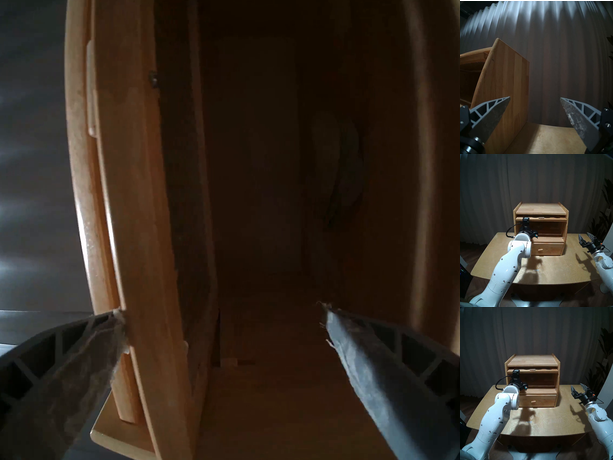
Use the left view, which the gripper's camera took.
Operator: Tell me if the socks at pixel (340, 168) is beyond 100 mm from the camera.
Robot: Yes
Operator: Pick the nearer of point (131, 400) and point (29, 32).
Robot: point (131, 400)
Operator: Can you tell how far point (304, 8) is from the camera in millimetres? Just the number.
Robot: 305
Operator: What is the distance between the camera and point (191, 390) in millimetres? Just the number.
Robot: 141
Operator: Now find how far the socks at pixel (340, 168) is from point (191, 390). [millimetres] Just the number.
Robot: 203
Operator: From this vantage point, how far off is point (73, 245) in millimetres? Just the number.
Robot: 969
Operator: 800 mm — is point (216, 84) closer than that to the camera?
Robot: Yes
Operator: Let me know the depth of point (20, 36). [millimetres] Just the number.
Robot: 841
